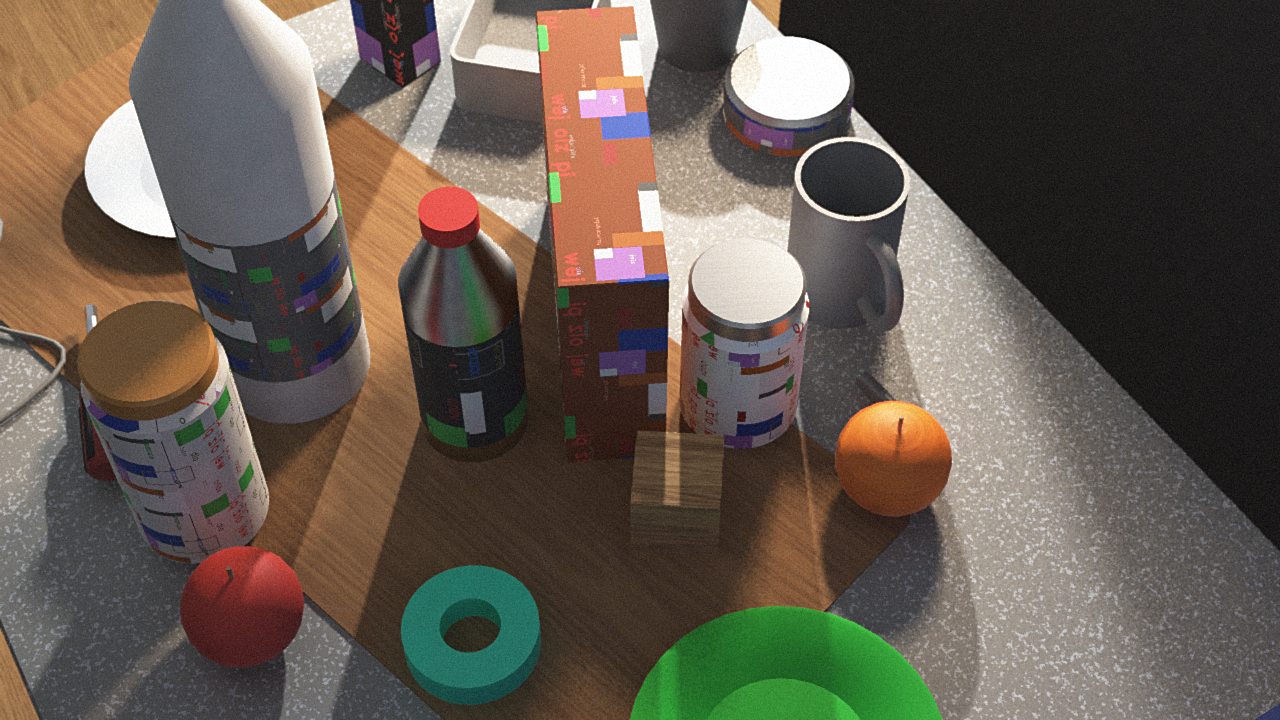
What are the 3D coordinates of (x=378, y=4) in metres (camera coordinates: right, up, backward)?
(-0.170, 0.231, -1.120)

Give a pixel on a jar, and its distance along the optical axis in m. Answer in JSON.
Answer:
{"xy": [743, 342], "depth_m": 0.908}

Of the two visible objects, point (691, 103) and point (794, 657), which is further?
point (691, 103)

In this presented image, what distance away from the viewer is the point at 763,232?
108.9 cm

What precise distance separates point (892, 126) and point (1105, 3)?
322mm

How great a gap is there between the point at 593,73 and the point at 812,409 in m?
0.232

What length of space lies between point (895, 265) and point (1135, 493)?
7.35 inches

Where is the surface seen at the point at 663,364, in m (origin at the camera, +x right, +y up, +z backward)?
(0.012, -0.002, -0.914)

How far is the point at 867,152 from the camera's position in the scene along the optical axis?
3.304ft

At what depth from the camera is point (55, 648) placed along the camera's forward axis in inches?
35.81

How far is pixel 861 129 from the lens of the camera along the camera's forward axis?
45.07 inches

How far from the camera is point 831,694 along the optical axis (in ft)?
2.910

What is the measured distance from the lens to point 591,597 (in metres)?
0.926

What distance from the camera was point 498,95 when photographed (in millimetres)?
1137

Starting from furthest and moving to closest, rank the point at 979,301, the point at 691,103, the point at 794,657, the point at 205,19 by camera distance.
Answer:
1. the point at 691,103
2. the point at 979,301
3. the point at 794,657
4. the point at 205,19

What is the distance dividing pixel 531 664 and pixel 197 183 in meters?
0.296

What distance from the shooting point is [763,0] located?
261.6 centimetres

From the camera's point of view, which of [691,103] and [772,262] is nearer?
[772,262]
